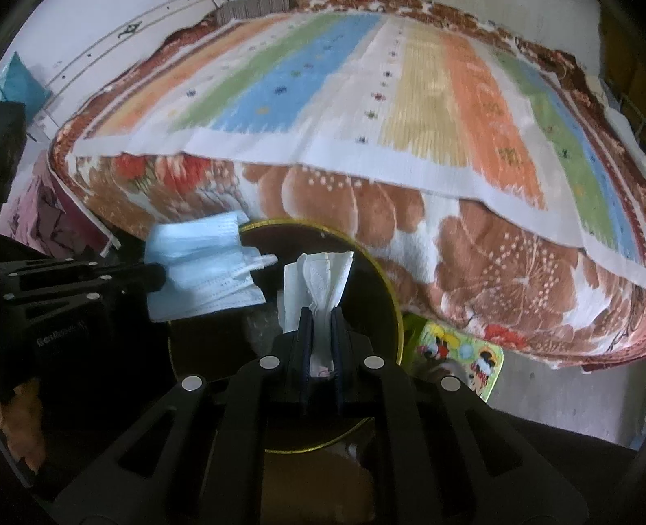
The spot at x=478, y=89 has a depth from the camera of 31 cm.
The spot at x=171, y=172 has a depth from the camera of 28 cm.
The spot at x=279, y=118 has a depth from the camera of 27 cm.
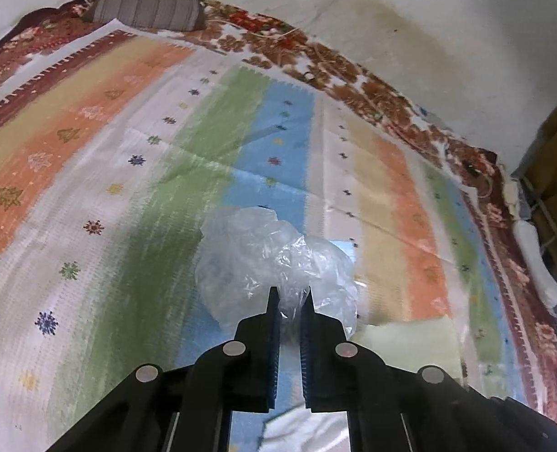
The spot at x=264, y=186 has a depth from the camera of 41 cm.
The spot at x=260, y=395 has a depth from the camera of 7 cm.
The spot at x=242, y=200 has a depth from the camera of 38 cm.
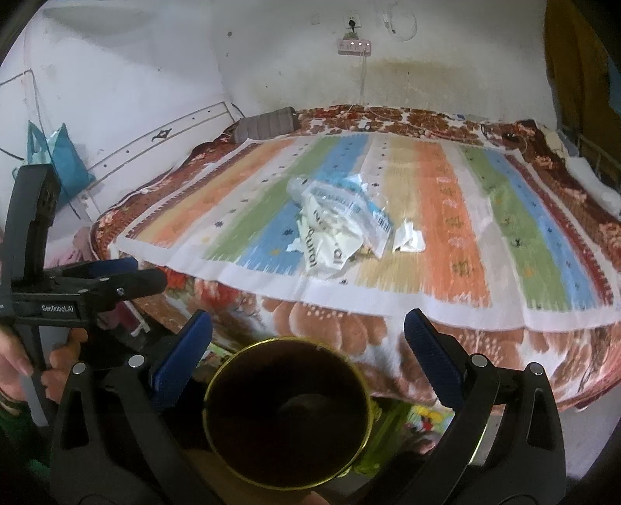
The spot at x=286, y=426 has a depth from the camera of 43 cm.
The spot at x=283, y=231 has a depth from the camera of 49 cm.
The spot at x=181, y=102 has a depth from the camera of 113 cm.
